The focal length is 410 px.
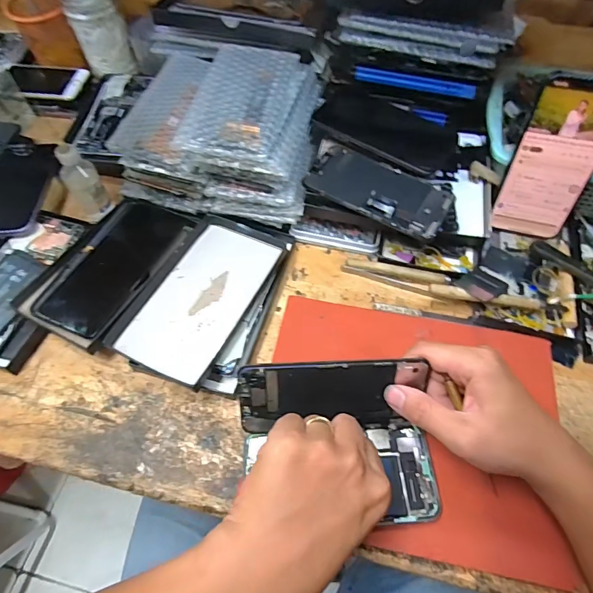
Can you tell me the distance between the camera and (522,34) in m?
0.477

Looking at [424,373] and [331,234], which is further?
[331,234]

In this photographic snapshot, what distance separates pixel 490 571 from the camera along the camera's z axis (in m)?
0.301

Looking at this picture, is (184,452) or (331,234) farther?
(331,234)

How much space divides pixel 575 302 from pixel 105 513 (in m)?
1.050

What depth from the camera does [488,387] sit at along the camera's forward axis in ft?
0.944

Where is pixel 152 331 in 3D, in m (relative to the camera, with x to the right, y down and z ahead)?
(-0.134, 0.032, 0.385)

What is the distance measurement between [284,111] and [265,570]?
0.384 meters

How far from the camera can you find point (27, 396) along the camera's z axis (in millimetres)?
374

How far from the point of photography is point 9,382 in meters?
0.379

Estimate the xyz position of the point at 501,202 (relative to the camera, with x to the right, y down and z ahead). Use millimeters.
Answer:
(219, -101, 443)

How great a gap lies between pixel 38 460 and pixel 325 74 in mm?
531

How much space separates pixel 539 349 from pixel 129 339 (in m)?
0.382

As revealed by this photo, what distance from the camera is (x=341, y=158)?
44.0cm

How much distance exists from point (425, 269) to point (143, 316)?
291 millimetres

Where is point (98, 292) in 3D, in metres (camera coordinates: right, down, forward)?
(-0.244, -0.006, 0.509)

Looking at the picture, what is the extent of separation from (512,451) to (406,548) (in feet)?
0.361

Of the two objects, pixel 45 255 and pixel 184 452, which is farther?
pixel 45 255

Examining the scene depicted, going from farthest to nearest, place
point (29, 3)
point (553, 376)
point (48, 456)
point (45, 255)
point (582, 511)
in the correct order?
1. point (29, 3)
2. point (45, 255)
3. point (553, 376)
4. point (48, 456)
5. point (582, 511)

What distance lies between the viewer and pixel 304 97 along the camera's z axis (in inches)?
17.50

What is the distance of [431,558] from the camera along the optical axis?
305mm

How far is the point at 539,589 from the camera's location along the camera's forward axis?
29.5 centimetres

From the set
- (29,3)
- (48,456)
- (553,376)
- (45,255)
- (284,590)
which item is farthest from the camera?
(29,3)
